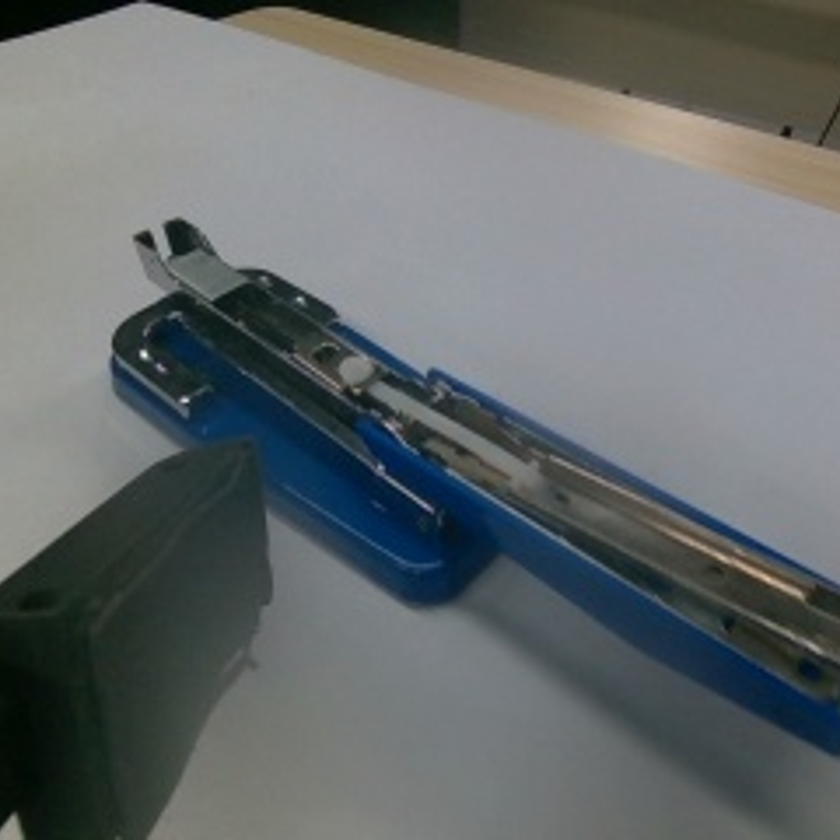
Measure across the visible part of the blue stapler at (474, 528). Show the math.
Real span ≈ 4.6 cm
Opposite edges: (434, 601), (535, 421)
Span in the image = √((535 - 434)² + (601 - 421)²) = 206 px
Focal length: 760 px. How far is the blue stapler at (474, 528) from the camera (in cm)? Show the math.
Depth = focal length × real span / span in the image = 760 × 4.6 / 206 = 17.0 cm
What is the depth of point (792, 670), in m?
0.122
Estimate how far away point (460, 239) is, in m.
0.281
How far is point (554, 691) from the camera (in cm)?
15.6
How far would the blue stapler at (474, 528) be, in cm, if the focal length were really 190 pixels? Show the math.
Depth = focal length × real span / span in the image = 190 × 4.6 / 206 = 4.2 cm
